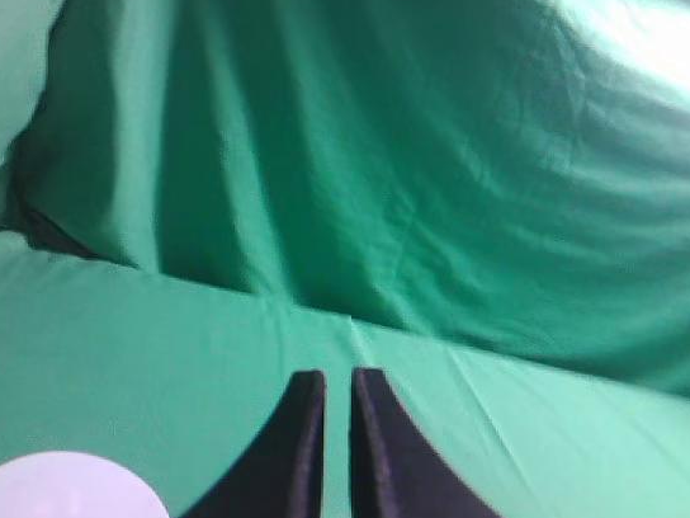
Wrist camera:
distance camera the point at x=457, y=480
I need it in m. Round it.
0.08 metres
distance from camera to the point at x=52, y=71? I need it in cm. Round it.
63 centimetres
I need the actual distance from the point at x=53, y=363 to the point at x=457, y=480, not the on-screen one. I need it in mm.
498 millimetres
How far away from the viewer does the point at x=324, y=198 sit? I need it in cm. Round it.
75 centimetres
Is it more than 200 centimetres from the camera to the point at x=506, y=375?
no
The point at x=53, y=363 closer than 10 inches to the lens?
no
